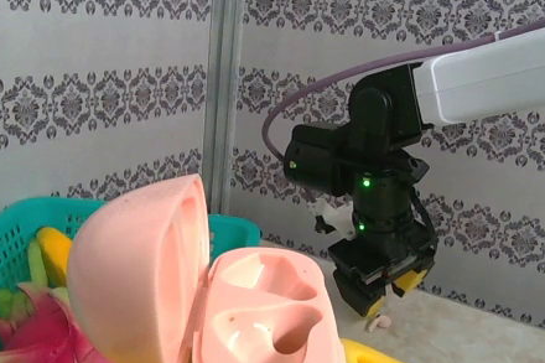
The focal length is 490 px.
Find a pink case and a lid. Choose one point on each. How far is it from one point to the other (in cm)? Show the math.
Pink case: at (255, 321), depth ≈ 7.9 cm
Lid: at (139, 255), depth ≈ 7.0 cm
Gap across the image ≈ 2.0 cm
Depth gap = 7.9 - 7.0 = 0.9 cm
Total distance = √(gap across the image² + depth gap²) = √(2.0² + 0.9²) = 2.2 cm
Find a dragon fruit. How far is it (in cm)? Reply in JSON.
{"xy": [46, 356], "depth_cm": 32.4}
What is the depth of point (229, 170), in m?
0.82
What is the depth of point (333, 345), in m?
0.07
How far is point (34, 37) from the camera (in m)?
0.49
